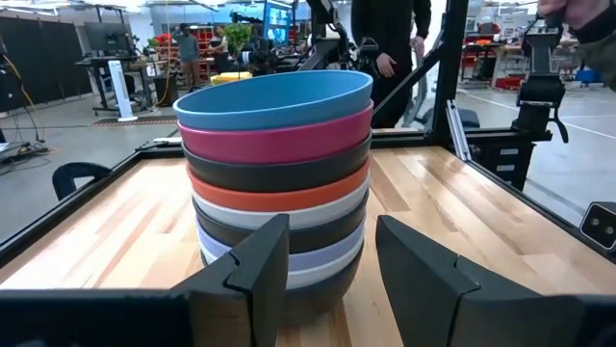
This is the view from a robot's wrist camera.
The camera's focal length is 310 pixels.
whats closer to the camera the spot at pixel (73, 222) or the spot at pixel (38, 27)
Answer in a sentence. That's the spot at pixel (73, 222).
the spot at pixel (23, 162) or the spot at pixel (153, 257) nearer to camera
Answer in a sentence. I'd say the spot at pixel (153, 257).
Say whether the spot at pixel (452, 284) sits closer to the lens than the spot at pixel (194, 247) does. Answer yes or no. Yes.
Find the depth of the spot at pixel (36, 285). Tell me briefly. Approximately 35.2 centimetres.
